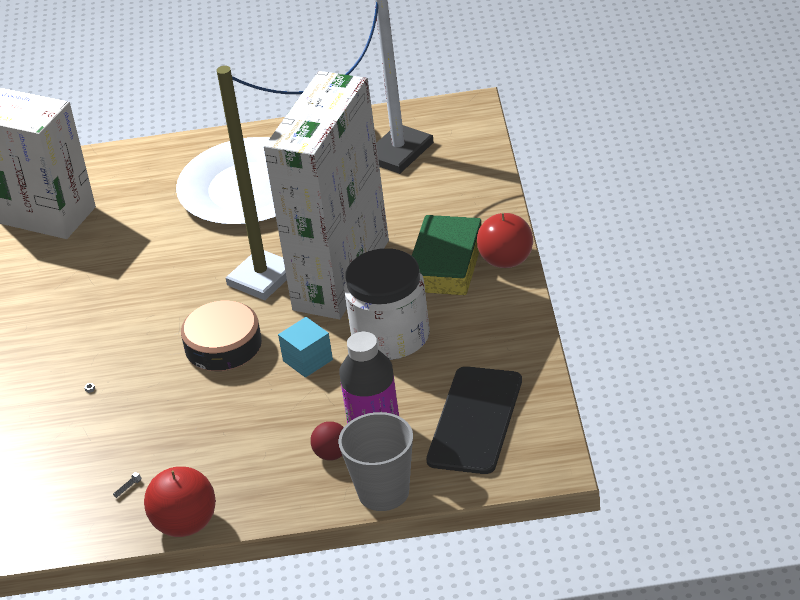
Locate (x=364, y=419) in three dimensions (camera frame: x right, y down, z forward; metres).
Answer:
(-0.035, 0.118, 1.974)

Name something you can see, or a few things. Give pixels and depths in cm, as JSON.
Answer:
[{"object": "can", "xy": [221, 335], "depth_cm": 215.0}, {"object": "box", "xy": [326, 190], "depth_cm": 210.4}]

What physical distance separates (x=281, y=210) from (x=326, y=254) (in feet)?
0.225

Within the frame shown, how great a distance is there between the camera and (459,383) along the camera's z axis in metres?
2.095

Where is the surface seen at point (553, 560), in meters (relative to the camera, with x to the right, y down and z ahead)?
(0.220, 0.374, 2.866)

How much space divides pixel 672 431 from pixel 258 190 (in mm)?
933

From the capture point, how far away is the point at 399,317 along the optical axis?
82.80 inches

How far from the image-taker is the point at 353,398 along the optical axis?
6.581ft

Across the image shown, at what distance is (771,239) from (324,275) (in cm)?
139.1

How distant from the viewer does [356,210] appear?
7.192 ft

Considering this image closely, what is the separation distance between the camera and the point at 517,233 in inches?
86.93

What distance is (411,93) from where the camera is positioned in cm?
379.5

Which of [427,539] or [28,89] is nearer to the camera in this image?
[427,539]

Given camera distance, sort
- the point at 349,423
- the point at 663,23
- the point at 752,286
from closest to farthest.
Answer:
1. the point at 349,423
2. the point at 752,286
3. the point at 663,23

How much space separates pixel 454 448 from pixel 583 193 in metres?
1.547

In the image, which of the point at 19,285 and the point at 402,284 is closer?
the point at 402,284

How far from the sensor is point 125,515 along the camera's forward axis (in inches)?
79.06

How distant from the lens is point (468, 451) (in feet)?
6.619
